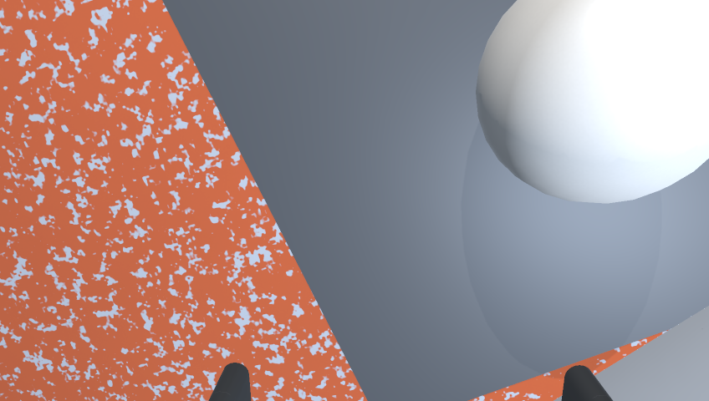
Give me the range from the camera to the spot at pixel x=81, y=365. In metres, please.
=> 0.224
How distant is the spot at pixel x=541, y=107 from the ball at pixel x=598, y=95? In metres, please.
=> 0.014
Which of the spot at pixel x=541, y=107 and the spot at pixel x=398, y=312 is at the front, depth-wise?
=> spot at pixel x=541, y=107
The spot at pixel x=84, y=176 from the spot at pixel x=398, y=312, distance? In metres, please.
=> 0.150
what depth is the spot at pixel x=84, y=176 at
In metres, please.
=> 0.200
